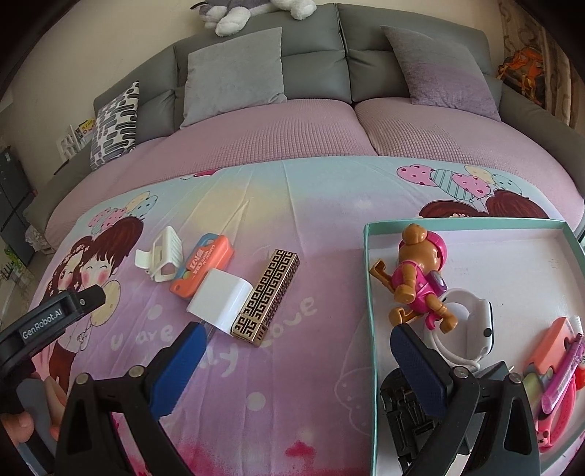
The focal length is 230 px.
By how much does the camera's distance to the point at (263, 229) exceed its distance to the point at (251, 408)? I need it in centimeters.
10.1
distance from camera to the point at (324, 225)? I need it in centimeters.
21.5
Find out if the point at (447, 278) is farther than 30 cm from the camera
No
